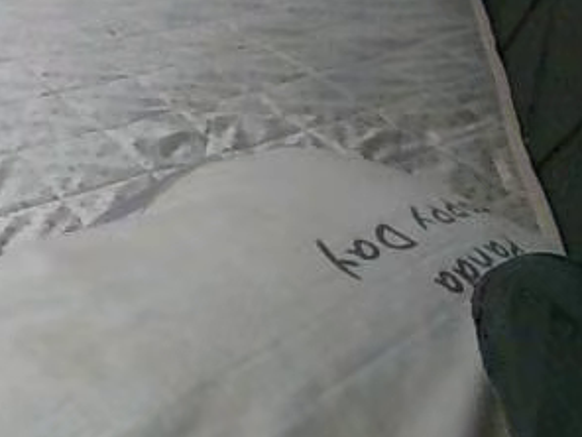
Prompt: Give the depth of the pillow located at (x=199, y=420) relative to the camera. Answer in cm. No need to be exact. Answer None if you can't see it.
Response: 31

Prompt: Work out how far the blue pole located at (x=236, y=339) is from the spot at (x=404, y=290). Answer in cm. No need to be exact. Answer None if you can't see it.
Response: None

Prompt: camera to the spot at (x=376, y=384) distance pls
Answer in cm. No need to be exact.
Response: 36

